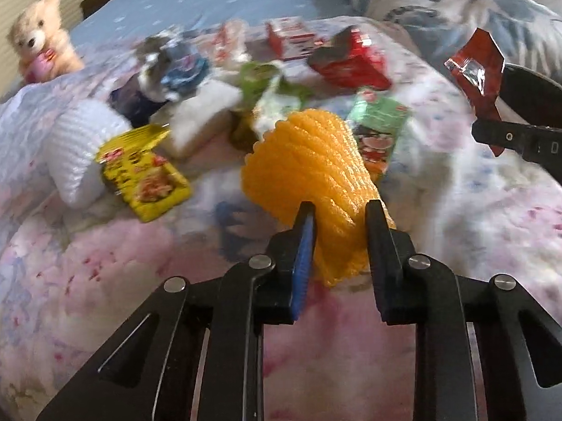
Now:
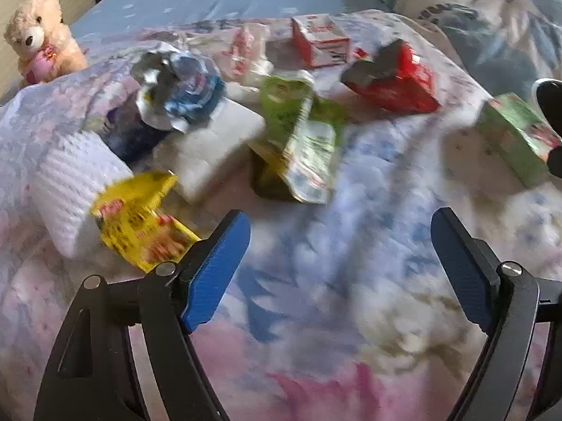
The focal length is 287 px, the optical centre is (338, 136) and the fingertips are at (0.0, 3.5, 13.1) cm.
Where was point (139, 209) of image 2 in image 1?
[137, 152]
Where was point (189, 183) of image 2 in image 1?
[179, 138]
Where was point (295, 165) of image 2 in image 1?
[264, 118]
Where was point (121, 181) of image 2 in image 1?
[124, 134]
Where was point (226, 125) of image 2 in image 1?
[211, 96]
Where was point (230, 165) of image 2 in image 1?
[213, 127]
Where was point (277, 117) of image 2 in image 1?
[252, 93]
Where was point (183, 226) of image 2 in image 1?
[173, 169]
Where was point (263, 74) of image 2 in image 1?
[241, 61]
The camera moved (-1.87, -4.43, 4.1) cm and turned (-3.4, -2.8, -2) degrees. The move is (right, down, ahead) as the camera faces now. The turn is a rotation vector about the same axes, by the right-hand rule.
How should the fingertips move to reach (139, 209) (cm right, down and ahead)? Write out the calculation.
Match in image 1: (137, 152)
Lens distortion: too large to triangulate
Estimated depth ≈ 12.5 cm
Right of the camera ≈ -10.8 cm
Down from the camera ≈ 4.0 cm
Offset = (right, down, depth) - fingertips = (-10.8, 4.0, 12.5) - (0.0, 3.5, 13.1) = (-10.8, 0.5, -0.6) cm
Between the fingers? no
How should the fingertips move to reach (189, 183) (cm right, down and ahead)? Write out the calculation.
Match in image 1: (179, 138)
Lens distortion: too large to triangulate
Estimated depth ≈ 16.3 cm
Right of the camera ≈ -9.4 cm
Down from the camera ≈ 3.0 cm
Offset = (right, down, depth) - fingertips = (-9.4, 3.0, 16.3) - (0.0, 3.5, 13.1) = (-9.4, -0.5, 3.2) cm
Between the fingers? no
